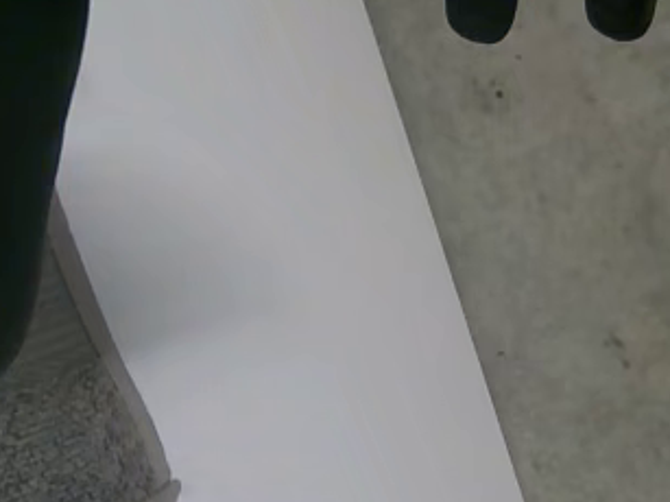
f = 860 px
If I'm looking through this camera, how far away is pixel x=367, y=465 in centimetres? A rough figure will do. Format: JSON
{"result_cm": 47}
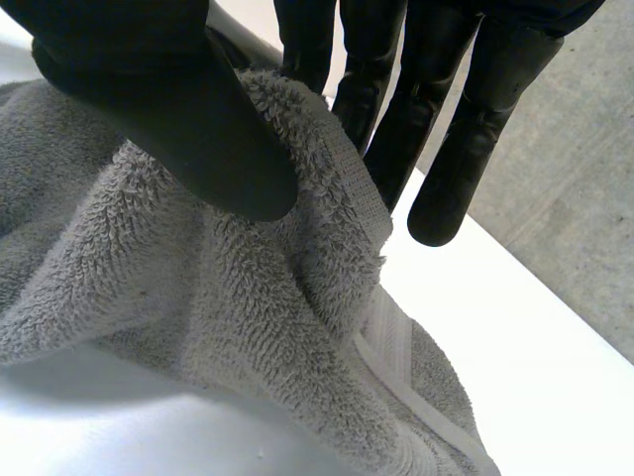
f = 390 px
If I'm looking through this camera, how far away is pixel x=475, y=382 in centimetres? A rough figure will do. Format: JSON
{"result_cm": 38}
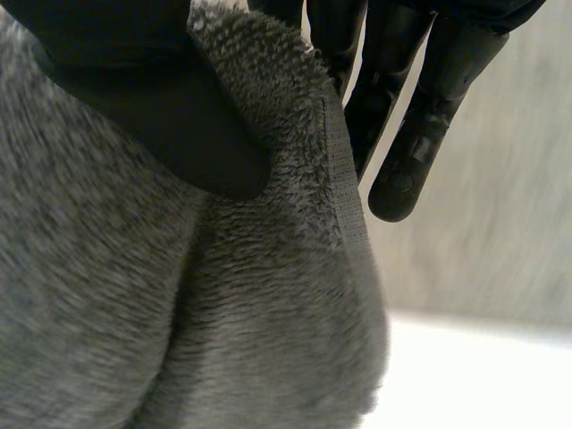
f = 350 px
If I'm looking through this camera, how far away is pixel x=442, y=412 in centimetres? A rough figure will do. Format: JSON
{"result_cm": 38}
